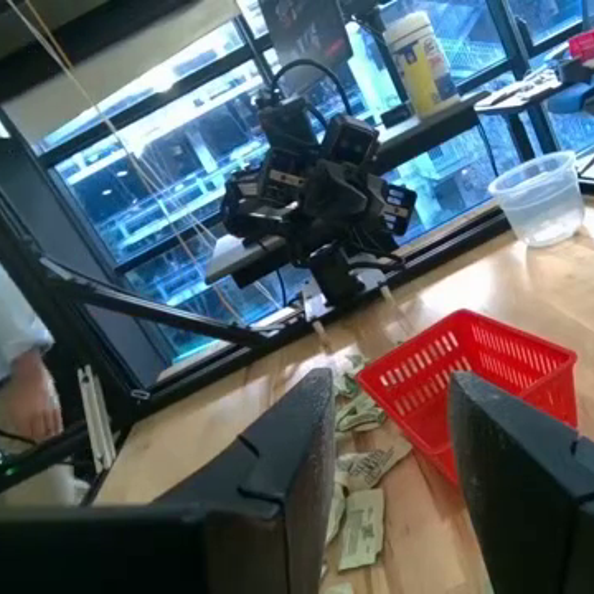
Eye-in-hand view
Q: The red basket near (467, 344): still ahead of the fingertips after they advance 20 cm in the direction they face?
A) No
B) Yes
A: B)
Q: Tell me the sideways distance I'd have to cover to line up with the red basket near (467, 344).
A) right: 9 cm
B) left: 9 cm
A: A)
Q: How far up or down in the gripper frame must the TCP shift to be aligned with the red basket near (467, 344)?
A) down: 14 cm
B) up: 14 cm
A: A)
